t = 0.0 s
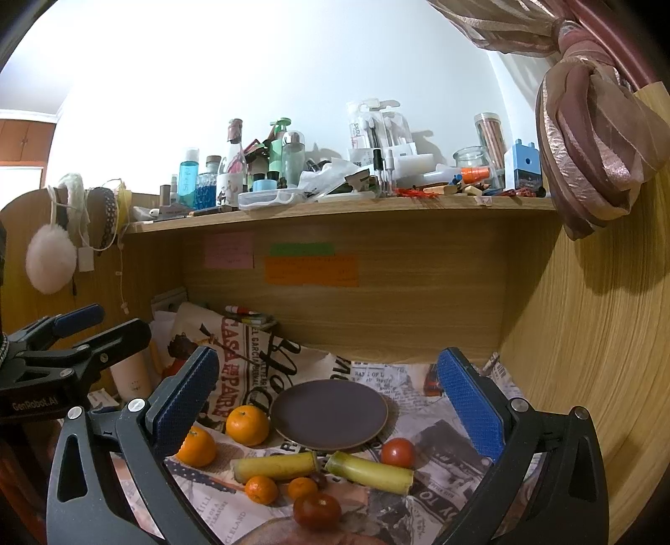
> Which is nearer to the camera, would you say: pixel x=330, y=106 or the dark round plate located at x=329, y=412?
the dark round plate located at x=329, y=412
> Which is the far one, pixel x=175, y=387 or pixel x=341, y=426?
pixel x=341, y=426
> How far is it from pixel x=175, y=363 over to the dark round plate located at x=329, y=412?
0.342 m
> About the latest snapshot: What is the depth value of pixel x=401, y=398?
0.452 m
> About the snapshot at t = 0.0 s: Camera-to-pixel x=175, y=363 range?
0.469 m
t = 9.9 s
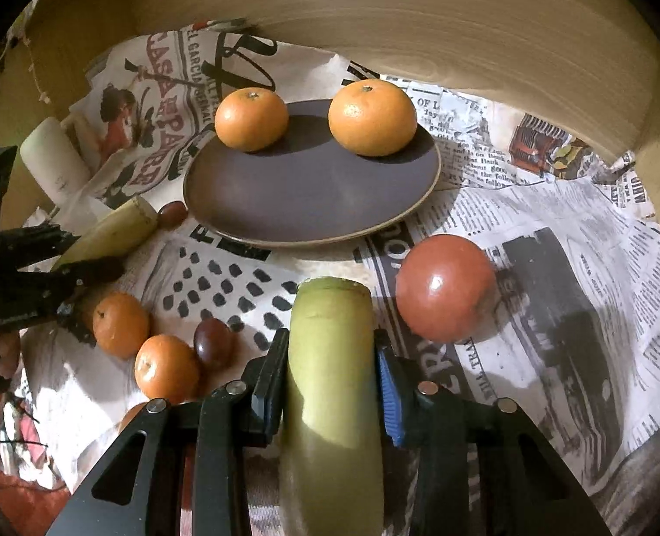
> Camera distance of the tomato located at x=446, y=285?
0.095 m
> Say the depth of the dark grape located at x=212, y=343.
0.111 m
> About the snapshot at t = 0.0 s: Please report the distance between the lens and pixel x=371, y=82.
0.459 m
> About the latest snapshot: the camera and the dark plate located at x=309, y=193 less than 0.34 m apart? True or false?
true
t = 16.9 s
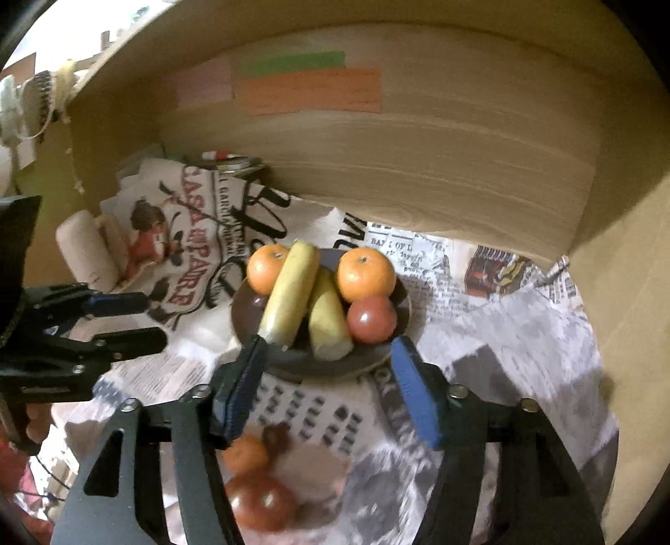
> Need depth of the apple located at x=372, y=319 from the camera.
0.227 m
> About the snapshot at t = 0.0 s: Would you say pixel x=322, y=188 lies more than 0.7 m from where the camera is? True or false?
false
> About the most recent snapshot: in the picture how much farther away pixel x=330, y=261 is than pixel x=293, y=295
0.107 m
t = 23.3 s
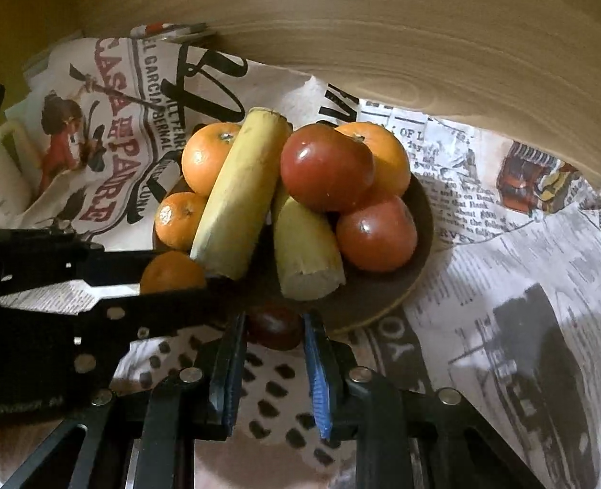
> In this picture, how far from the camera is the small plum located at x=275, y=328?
0.115 m
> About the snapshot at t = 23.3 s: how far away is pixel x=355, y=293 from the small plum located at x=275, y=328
0.061 m
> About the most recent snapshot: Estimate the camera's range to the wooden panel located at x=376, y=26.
0.220 m
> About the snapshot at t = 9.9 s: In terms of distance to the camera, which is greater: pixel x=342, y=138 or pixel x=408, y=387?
pixel x=342, y=138
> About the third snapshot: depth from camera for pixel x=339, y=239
0.373 m
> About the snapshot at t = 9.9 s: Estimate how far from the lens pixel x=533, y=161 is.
0.205 m
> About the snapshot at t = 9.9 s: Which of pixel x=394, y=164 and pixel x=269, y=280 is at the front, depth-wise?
pixel x=269, y=280
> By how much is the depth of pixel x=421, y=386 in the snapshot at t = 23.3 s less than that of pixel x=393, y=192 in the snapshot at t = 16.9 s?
0.211 m
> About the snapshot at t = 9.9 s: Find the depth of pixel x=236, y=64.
0.214 m
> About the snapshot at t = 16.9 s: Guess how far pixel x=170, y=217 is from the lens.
0.351 m
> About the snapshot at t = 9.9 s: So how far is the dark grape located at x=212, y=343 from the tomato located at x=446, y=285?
0.103 m
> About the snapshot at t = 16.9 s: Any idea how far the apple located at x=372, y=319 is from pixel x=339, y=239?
0.174 m
